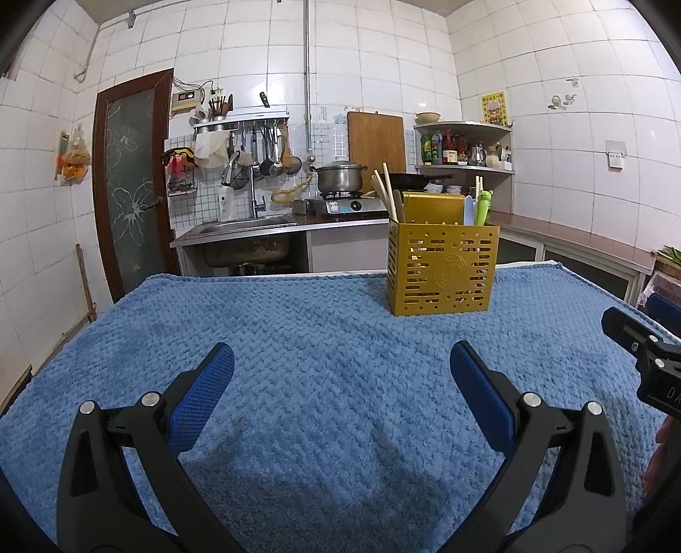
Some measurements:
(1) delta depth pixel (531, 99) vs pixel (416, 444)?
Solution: 96.6cm
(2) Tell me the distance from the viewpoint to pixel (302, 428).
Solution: 18.1cm
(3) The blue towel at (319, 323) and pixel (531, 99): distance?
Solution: 197.3cm
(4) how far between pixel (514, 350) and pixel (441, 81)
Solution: 231.0cm
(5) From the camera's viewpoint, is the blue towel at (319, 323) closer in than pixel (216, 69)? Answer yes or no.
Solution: yes
